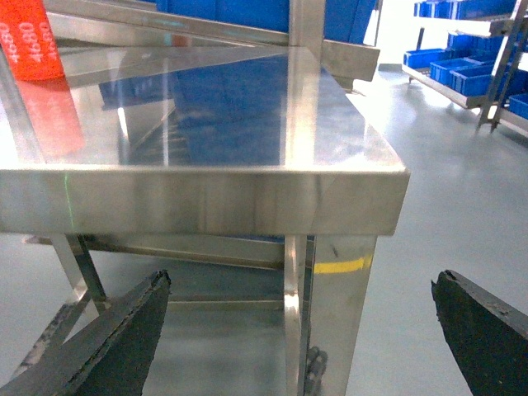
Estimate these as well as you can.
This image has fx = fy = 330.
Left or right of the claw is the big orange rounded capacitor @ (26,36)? left
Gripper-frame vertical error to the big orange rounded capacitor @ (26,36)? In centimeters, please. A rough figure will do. up 5 centimeters
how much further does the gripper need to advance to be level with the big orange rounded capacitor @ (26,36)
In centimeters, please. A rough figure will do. approximately 29 centimeters
